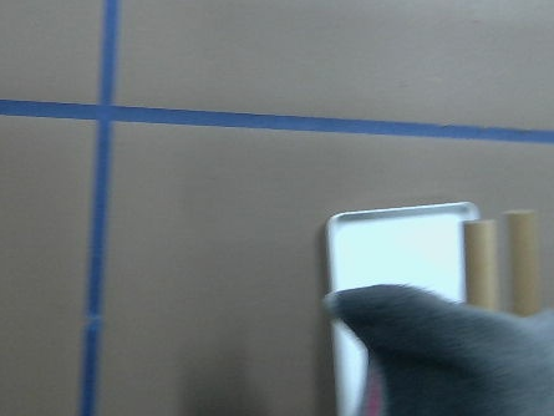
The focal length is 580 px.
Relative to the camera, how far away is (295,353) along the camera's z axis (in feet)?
1.29

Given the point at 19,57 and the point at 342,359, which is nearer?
the point at 19,57

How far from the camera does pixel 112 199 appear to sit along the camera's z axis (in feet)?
1.22

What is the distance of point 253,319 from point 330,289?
56 millimetres

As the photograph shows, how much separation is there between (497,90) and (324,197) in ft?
0.50

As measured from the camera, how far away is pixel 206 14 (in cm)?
38.2

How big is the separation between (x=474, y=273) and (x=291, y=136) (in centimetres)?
16.5

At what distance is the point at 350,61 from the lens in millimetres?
401

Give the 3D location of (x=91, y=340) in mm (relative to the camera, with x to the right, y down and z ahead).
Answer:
(-118, 84, 368)

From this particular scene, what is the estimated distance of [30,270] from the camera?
0.36 metres

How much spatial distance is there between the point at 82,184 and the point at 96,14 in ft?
0.37

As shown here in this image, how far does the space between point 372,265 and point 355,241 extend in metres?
0.02

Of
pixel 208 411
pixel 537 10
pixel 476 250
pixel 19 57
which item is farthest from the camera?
pixel 537 10

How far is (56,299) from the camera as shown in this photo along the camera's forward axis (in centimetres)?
36.3

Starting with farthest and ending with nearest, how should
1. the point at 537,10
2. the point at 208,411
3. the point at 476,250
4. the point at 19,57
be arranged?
1. the point at 537,10
2. the point at 208,411
3. the point at 19,57
4. the point at 476,250

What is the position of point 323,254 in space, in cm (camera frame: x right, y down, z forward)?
(3.1, 3.2, 39.8)

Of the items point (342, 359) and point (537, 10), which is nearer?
point (342, 359)

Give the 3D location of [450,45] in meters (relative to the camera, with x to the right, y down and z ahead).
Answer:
(0.124, -0.117, 0.416)

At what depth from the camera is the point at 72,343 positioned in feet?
1.20

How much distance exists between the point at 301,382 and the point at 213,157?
162mm

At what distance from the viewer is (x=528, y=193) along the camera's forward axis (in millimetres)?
428

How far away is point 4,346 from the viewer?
35.7cm

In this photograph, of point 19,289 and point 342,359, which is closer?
point 19,289
